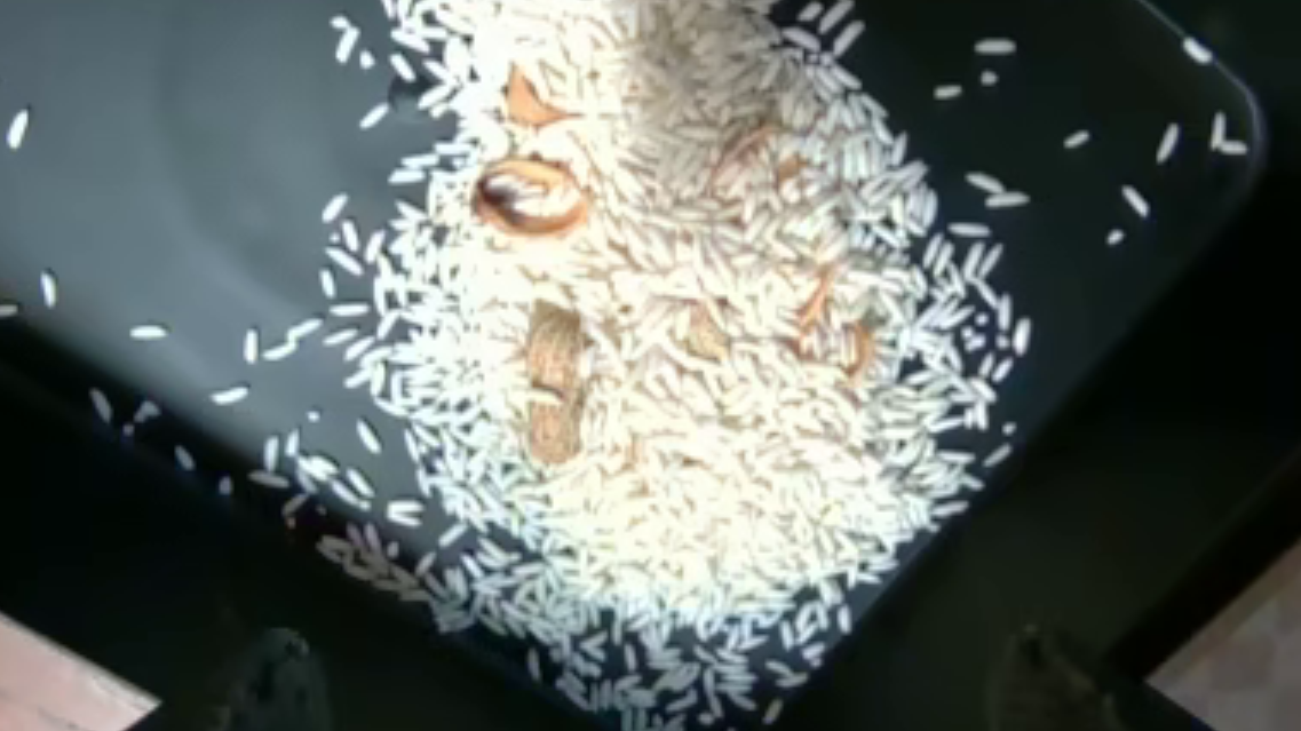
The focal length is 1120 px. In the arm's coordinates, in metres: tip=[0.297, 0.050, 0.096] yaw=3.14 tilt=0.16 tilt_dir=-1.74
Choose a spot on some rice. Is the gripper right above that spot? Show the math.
Rice: at (677, 293)
Where the gripper would land: (631, 320)
Gap right in the picture: about 0.008 m
Gap up in the picture: about 0.005 m
Picture right, in the arm's axes = (cos(yaw), sin(yaw)) = (cos(3.14), sin(3.14)) = (-1.000, 0.002)
Picture up, in the arm's axes = (-sin(yaw), cos(yaw)) = (-0.002, -1.000)
Move = gap right * picture right + gap up * picture up = 0.008 * (-1.000, 0.002) + 0.005 * (-0.002, -1.000) = (-0.008, -0.005) m
Target = tip + move = (0.297, 0.050) + (-0.008, -0.005) = (0.289, 0.045) m
Length of the move = sqrt((-0.008)^2 + (-0.005)^2) = 0.009 m
Lined up (within 0.02 m)? 0.009 < 0.02, so yes
